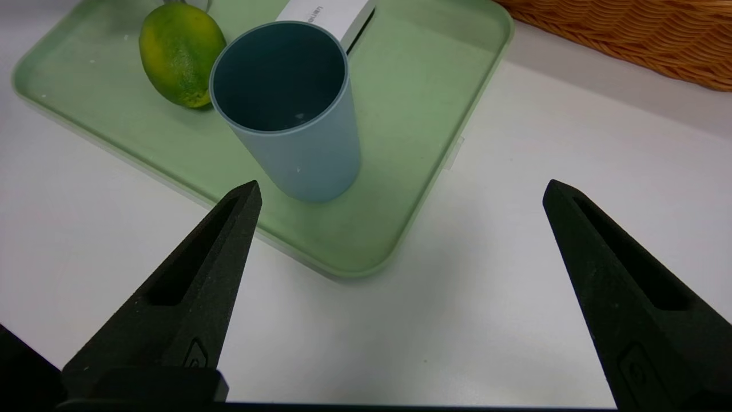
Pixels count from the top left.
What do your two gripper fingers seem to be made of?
Black plastic, it seems.
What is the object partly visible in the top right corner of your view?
It is a brown woven basket.
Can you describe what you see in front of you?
A green tray sits on a white surface, holding a blue-grey cup, a green fruit with a yellowish patch, and part of a white box. Part of a woven brown basket shows at the top right. My two dark gripper fingers reach in from the lower left and right.
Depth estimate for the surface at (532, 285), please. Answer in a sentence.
The distance from the camera to the surface at (532, 285) comes out to 24.6 centimetres.
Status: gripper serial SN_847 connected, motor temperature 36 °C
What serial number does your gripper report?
SN_847
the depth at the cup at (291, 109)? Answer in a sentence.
The scene depth at the cup at (291, 109) is 26.1 centimetres.
